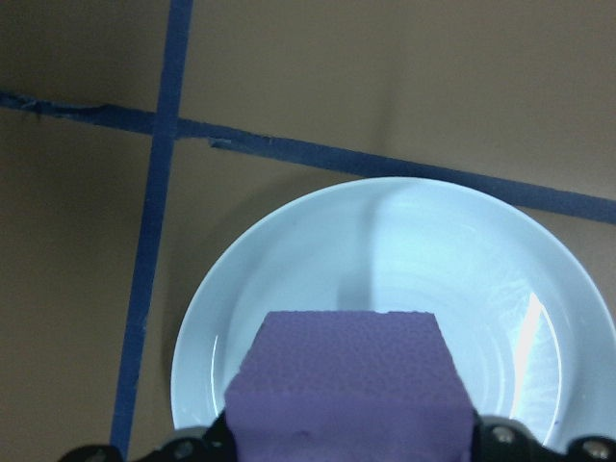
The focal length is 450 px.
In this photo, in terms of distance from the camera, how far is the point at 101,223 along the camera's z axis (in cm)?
20.6

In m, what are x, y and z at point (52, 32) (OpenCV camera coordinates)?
(-0.116, -0.088, 0.198)

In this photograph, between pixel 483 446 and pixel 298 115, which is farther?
pixel 298 115

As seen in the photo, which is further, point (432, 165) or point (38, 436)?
point (38, 436)

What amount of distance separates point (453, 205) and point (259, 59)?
0.345ft

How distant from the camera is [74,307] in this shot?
0.693 ft

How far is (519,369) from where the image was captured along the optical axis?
0.661 ft

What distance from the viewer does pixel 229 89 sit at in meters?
0.196

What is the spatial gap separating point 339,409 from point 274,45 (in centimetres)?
15.0

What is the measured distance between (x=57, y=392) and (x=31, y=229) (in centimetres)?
8.0

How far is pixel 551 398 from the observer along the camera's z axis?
0.202 metres

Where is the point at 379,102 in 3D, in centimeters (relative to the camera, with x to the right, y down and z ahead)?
(2.9, -5.5, 19.2)

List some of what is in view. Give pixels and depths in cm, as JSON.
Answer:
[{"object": "pale blue plate", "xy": [403, 249], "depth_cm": 19.9}]

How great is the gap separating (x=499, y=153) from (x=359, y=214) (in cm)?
6.5

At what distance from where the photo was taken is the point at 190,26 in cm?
19.4

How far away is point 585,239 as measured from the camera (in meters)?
0.192

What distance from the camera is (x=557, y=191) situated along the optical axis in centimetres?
19.2

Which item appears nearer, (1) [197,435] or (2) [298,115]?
(1) [197,435]
